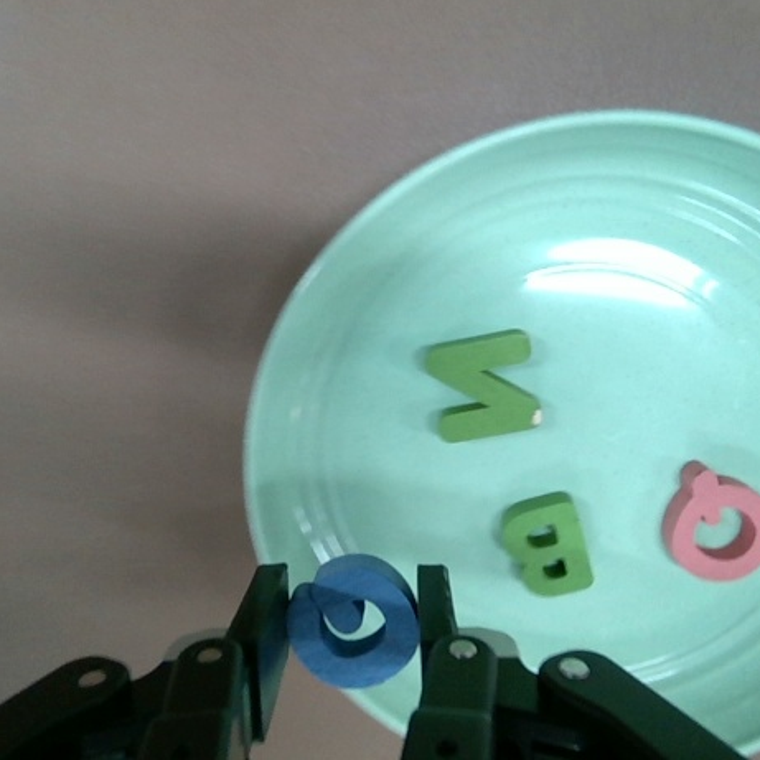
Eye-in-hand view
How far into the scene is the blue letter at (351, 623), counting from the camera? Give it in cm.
Roughly 14.3 centimeters from the viewpoint.
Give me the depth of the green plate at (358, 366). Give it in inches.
That's 7.6 inches.
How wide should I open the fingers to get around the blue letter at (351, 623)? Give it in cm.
About 3.1 centimeters, judging by the image.
